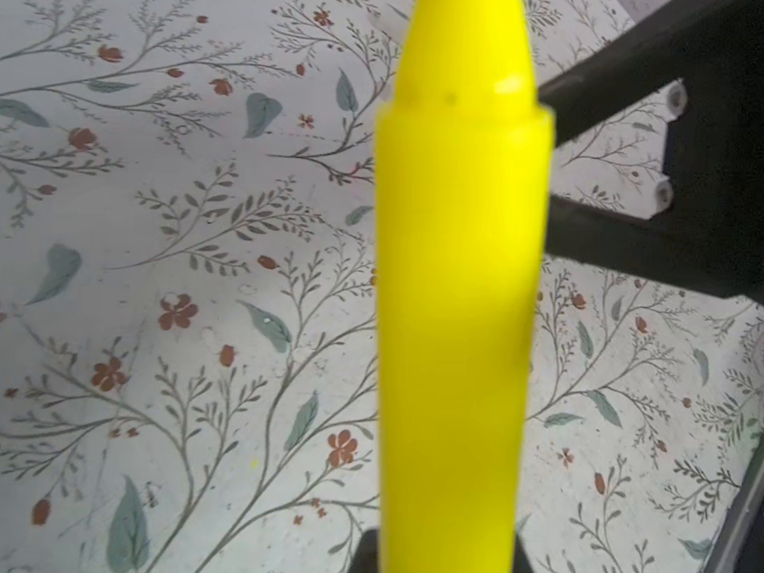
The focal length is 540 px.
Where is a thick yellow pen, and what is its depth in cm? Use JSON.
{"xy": [465, 128], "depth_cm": 4.4}
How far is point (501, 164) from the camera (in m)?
0.04
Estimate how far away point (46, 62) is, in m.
0.27
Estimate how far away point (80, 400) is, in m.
0.22
